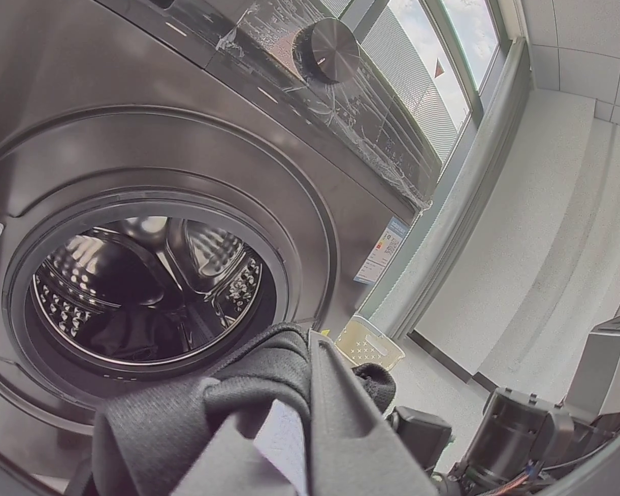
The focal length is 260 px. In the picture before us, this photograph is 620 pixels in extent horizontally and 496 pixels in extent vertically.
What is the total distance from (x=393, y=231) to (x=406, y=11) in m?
1.35

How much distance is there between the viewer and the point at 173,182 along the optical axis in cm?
19.4

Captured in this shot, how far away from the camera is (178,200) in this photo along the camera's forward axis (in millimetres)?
200

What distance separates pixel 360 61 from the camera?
222mm

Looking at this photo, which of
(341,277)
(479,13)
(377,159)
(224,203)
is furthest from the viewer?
(479,13)

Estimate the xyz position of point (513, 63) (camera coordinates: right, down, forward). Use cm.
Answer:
(172.6, -142.9, 151.0)

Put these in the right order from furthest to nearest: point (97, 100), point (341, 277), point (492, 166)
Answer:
point (492, 166), point (341, 277), point (97, 100)

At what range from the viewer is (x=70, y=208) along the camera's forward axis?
0.15 metres

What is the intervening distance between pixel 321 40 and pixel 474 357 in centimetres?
251.7

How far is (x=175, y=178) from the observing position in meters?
0.19

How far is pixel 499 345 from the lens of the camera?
1992 millimetres

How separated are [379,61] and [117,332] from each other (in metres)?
1.38

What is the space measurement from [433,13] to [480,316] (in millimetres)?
2234

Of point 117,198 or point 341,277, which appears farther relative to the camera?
point 341,277

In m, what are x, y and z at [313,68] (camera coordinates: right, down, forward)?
(0.004, -0.148, 0.187)

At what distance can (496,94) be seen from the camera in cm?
160.6

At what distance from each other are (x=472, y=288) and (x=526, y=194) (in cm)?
91.9

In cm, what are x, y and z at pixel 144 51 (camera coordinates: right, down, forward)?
(-11.2, -12.8, 12.5)

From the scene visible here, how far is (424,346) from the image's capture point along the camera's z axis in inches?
88.97

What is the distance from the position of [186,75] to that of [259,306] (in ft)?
0.98

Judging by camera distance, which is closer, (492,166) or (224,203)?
(224,203)

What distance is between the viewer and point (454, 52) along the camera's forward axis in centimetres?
128.3

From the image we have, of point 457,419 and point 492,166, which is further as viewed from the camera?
point 492,166
